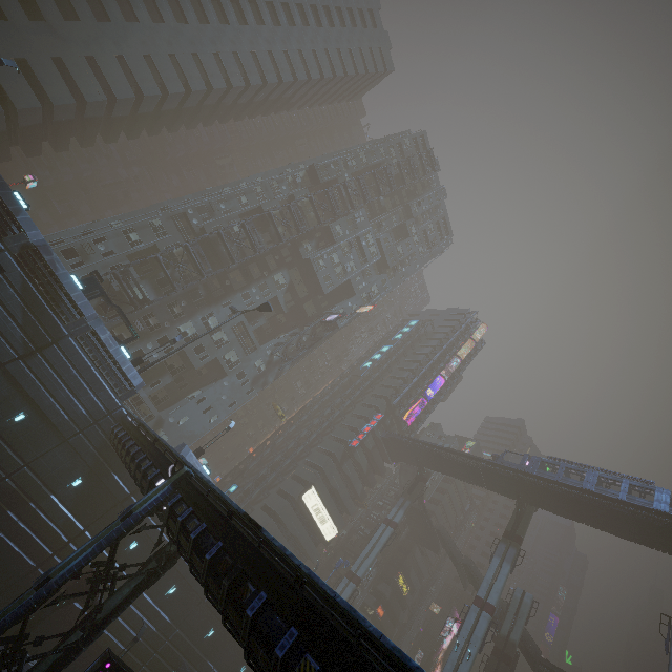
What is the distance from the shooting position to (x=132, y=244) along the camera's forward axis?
3722 centimetres

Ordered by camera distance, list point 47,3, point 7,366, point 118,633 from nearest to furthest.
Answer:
point 7,366, point 118,633, point 47,3

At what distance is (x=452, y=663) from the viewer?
34.2 metres

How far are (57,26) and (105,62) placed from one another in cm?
412

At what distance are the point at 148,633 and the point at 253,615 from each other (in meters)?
27.0

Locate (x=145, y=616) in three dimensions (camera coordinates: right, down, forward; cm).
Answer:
(-1465, 2159, 2583)

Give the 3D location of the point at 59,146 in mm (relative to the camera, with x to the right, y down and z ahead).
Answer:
(-33401, -22880, 40562)

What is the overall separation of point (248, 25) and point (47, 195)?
42.3 meters

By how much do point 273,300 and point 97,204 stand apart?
1602 inches

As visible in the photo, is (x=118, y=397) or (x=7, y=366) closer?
(x=7, y=366)

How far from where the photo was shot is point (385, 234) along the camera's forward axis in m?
62.9

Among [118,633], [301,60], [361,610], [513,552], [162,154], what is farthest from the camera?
[162,154]

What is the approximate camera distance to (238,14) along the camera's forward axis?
4534cm

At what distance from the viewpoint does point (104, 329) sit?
24.4 metres

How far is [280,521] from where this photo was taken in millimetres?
48594

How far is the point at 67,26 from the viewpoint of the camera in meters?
33.1

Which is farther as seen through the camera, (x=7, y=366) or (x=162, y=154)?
(x=162, y=154)

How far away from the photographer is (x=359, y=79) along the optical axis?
207 ft

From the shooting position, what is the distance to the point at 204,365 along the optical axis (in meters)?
47.0

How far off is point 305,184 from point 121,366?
39587 millimetres

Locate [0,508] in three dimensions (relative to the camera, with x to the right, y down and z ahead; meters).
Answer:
(-20.31, 10.46, 20.34)

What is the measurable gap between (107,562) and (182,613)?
2091cm

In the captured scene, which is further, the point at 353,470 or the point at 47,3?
the point at 353,470
